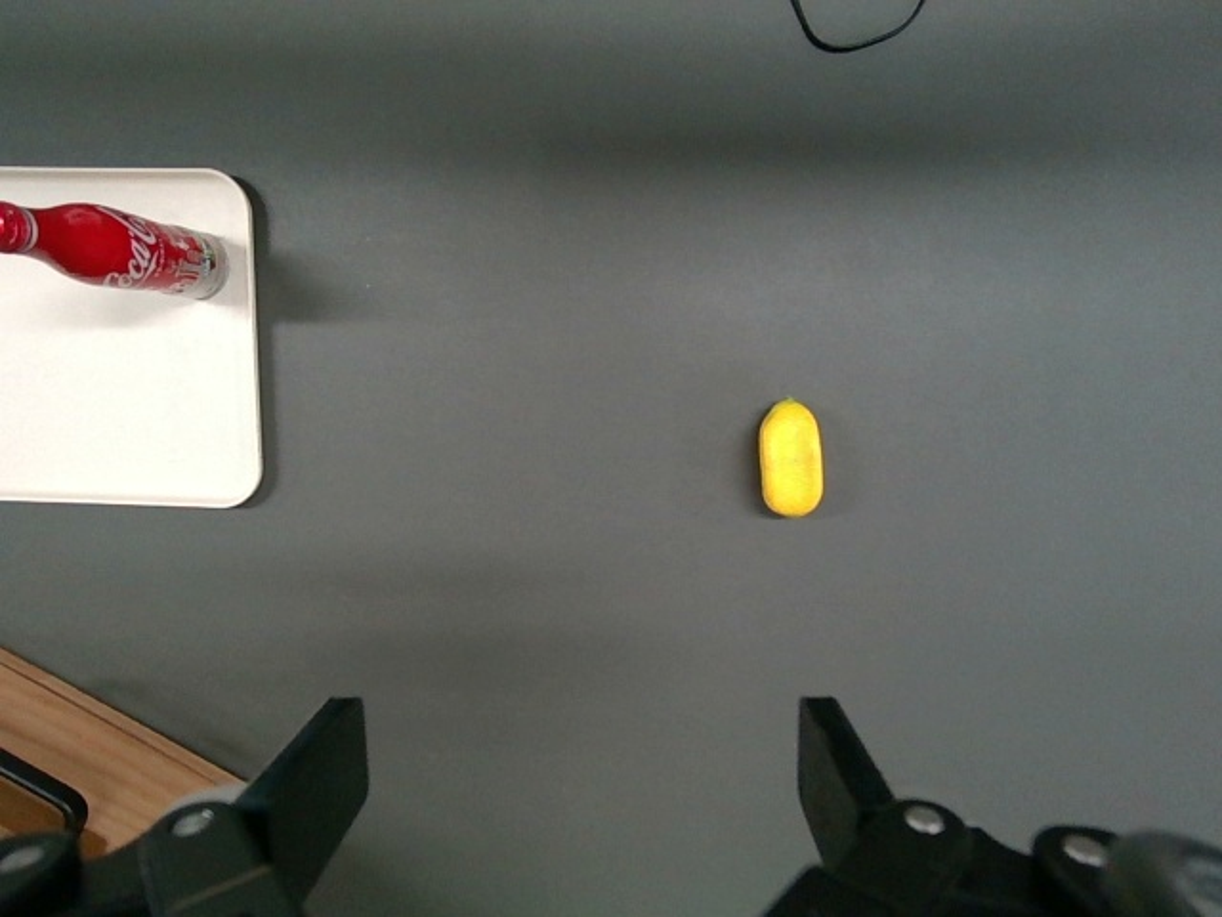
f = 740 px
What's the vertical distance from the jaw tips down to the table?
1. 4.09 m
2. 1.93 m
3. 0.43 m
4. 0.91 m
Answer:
3
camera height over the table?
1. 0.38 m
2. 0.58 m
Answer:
2
